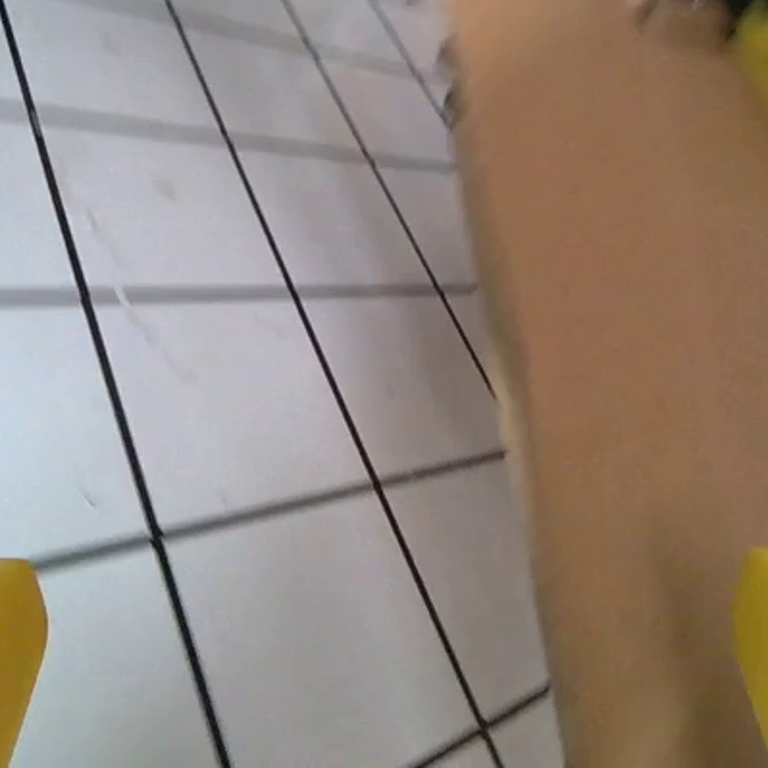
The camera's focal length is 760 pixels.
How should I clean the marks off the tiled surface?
Wipe the tiles gently with a damp, non-abrasive cloth.

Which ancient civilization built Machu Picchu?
the Inca

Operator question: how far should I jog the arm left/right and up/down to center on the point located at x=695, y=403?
Right by 5.3 cm, up by 0.2 cm.

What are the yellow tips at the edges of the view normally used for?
gripping and picking things up

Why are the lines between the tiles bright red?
They aren't red; they're dark grey or black.

